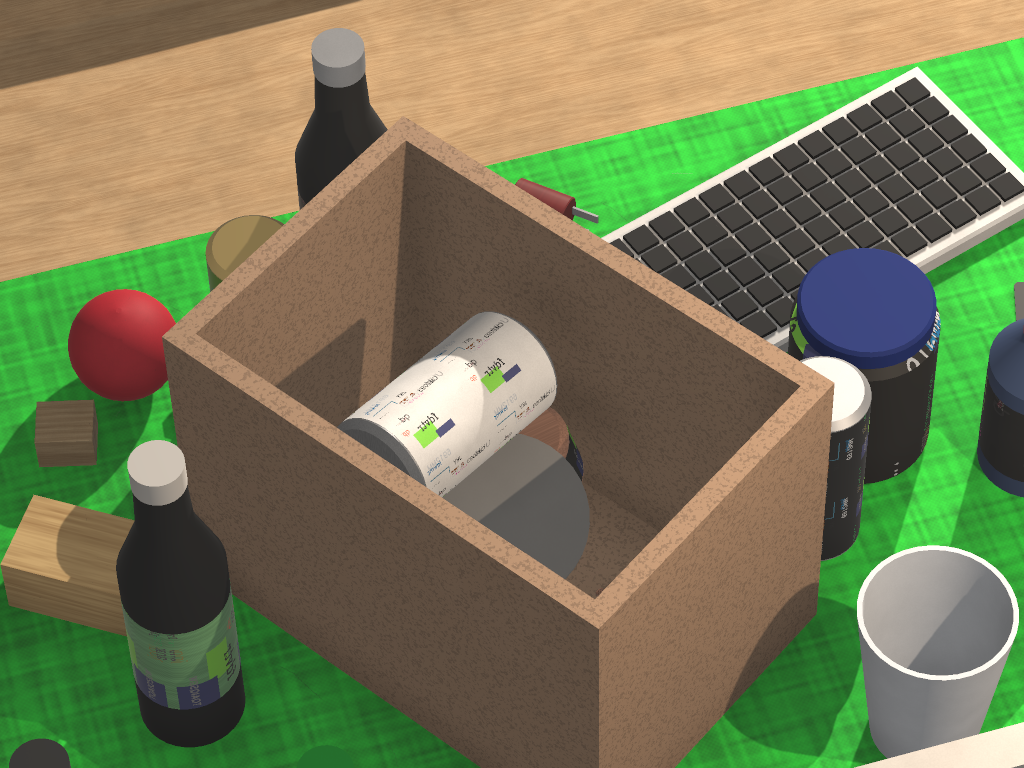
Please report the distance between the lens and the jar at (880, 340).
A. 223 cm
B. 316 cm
A. 223 cm
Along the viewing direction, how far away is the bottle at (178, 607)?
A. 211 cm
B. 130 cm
A. 211 cm
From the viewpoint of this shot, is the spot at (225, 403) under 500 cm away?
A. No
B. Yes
B. Yes
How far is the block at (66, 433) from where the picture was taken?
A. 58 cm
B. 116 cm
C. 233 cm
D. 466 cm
C. 233 cm
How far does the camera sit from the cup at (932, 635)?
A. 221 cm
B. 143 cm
A. 221 cm
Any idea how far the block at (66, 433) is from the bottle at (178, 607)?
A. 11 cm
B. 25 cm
B. 25 cm
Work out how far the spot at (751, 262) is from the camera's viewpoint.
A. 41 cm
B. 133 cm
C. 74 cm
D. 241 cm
D. 241 cm
